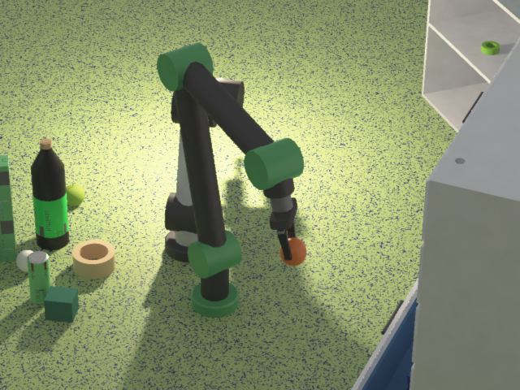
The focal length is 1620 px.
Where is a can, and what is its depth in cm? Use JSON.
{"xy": [38, 276], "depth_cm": 404.0}
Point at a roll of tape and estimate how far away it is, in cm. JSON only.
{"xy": [93, 266], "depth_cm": 416.4}
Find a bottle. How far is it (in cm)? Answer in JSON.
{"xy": [49, 198], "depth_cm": 420.5}
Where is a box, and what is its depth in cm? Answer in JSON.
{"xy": [61, 304], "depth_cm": 400.4}
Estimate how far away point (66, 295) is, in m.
4.025
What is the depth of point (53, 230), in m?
4.259
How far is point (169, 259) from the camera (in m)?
4.264
